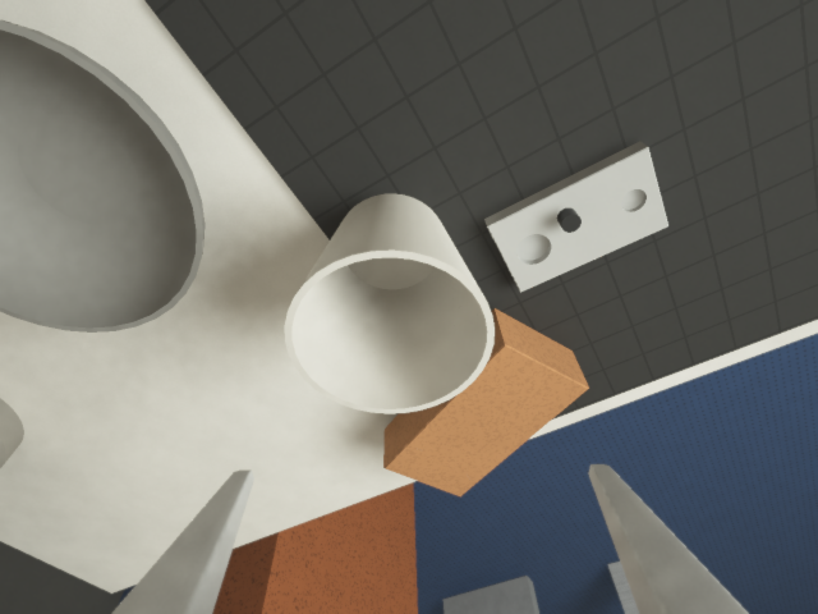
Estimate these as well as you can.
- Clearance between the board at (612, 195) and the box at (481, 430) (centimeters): 2.1
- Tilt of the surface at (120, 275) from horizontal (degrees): 42
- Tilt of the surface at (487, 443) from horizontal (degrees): 0
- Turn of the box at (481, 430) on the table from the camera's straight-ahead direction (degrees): 35
